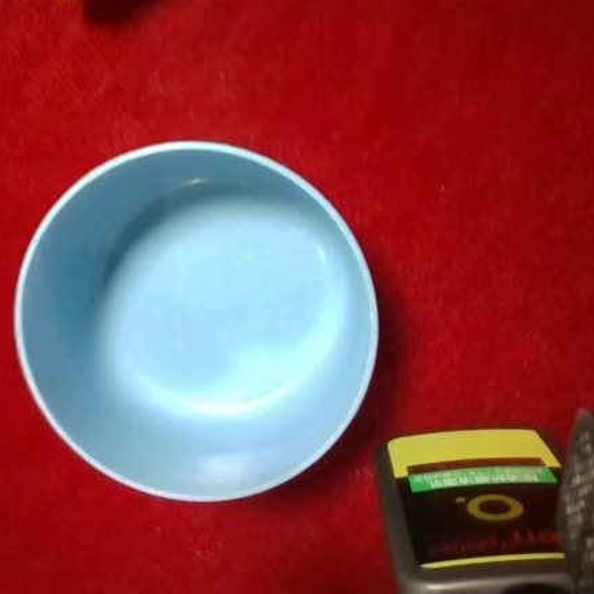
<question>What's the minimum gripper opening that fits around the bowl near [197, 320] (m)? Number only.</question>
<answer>0.110</answer>
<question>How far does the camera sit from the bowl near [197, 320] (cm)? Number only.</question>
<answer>30.3</answer>
